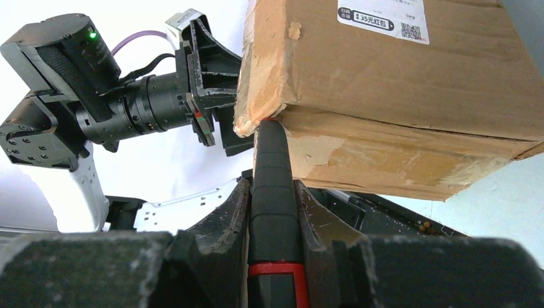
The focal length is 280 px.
* **additional distance the white label seen at (x=383, y=16) beyond the knife seen at (x=272, y=180):** 7.7 centimeters.
* **additional distance pixel (x=160, y=136) beyond the box seen at (x=398, y=96):** 50.2 centimeters.
* **additional distance pixel (x=436, y=85) beyond pixel (x=285, y=261):** 8.5 centimeters.
* **additional distance pixel (x=62, y=156) beyond pixel (x=358, y=135):** 10.6 centimeters.
* **camera depth of pixel (x=331, y=92):** 15.9 centimeters.
